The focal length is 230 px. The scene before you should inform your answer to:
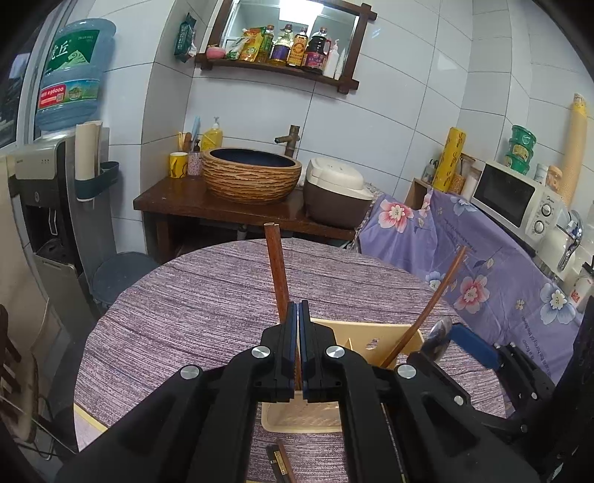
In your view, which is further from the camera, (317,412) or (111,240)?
(111,240)

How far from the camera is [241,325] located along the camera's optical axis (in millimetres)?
344

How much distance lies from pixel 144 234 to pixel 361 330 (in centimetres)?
88.8

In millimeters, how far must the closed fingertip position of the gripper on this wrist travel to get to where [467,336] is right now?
142

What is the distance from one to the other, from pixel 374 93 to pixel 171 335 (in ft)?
4.098

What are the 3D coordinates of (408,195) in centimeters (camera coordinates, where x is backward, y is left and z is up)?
(-122.2, -65.8, 32.2)

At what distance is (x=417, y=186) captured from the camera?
3.795 ft

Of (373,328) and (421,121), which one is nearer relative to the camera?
(373,328)

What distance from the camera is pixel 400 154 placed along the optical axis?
1.095m

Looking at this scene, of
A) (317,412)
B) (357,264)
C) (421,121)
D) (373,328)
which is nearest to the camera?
(317,412)

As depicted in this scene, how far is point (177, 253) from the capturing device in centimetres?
86.2

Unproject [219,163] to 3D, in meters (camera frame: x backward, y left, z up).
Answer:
(-0.658, 0.249, 0.272)

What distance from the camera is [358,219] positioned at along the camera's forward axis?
0.758m

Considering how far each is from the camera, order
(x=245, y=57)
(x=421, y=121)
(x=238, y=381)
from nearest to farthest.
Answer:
(x=238, y=381) → (x=245, y=57) → (x=421, y=121)

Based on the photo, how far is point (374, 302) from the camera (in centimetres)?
46.2

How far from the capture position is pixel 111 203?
2.181ft

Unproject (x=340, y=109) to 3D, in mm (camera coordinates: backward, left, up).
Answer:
(-950, -209, 687)

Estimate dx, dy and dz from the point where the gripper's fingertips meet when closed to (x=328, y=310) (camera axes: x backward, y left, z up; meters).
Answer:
(-0.286, -0.057, -0.080)

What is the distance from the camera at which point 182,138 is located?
0.888 m

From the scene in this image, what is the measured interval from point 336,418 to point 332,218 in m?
0.622

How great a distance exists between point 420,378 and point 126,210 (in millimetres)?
971

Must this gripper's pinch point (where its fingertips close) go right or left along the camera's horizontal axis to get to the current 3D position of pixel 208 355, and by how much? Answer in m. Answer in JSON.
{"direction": "left", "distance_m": 0.127}

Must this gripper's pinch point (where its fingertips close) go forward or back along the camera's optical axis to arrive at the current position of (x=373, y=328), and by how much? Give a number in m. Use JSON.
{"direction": "forward", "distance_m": 0.070}

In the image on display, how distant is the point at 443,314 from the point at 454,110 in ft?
4.125

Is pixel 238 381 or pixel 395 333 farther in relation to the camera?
pixel 395 333

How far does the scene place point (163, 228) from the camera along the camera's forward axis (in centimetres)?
71.5

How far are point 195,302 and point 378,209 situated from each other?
69.2cm
